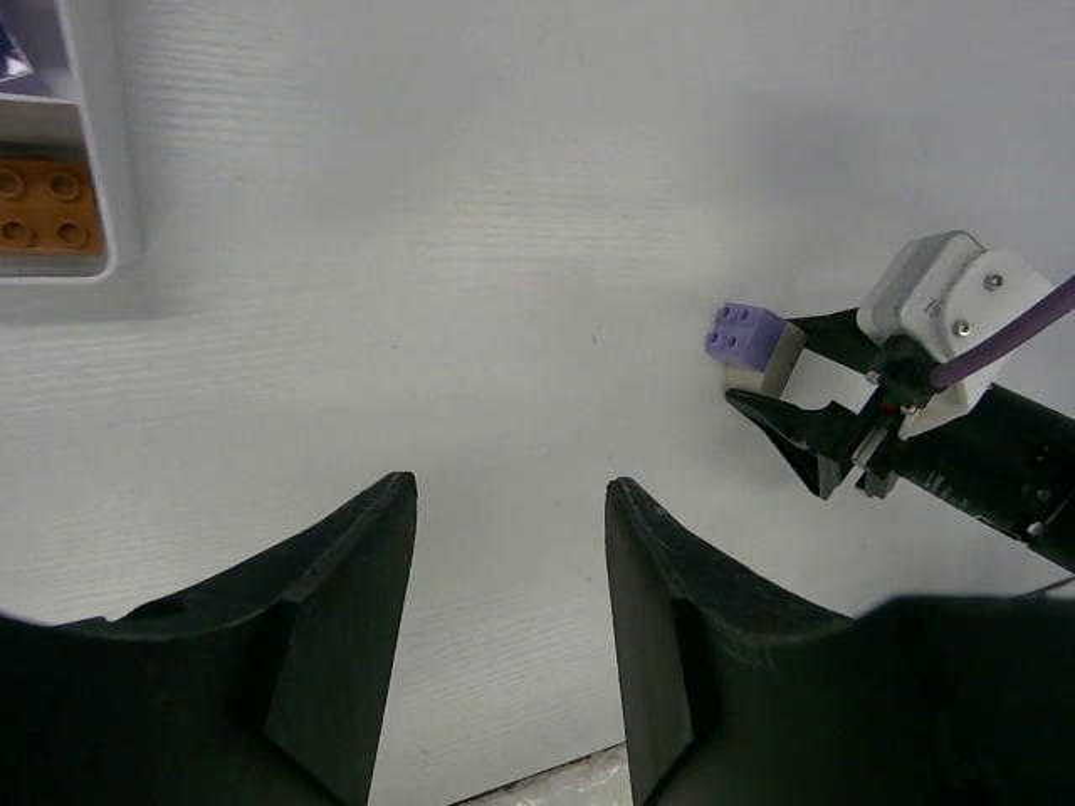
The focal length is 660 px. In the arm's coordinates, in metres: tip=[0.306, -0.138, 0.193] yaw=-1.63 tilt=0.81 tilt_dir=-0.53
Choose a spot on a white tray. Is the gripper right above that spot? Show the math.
White tray: pixel (64, 108)
Going straight down, the gripper lands at: (356, 389)
Error right in the picture ~ -0.090 m
Error up in the picture ~ 0.092 m
Picture right, in the arm's axes = (cos(yaw), sin(yaw)) = (cos(-1.63), sin(-1.63)) = (-0.059, -0.998)
Picture up, in the arm's axes = (-sin(yaw), cos(yaw)) = (0.998, -0.059)
Move = error right * picture right + error up * picture up = -0.090 * (-0.059, -0.998) + 0.092 * (0.998, -0.059) = (0.097, 0.084) m
New position = tip + move = (0.306, -0.138) + (0.097, 0.084) = (0.403, -0.054) m
Distance to move = sqrt(0.097**2 + 0.084**2) = 0.128 m
Lined up (within 0.02 m)? 0.128 >= 0.02, so no
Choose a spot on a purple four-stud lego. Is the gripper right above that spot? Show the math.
Purple four-stud lego: pixel (744, 334)
Going straight down, the gripper lands at: (356, 389)
Error right in the picture ~ 0.202 m
Error up in the picture ~ 0.023 m
Picture right, in the arm's axes = (cos(yaw), sin(yaw)) = (cos(-1.63), sin(-1.63)) = (-0.059, -0.998)
Picture up, in the arm's axes = (-sin(yaw), cos(yaw)) = (0.998, -0.059)
Move = error right * picture right + error up * picture up = 0.202 * (-0.059, -0.998) + 0.023 * (0.998, -0.059) = (0.011, -0.203) m
New position = tip + move = (0.306, -0.138) + (0.011, -0.203) = (0.317, -0.341) m
Distance to move = sqrt(0.011**2 + (-0.203)**2) = 0.203 m
Lined up (within 0.02 m)? 0.203 >= 0.02, so no
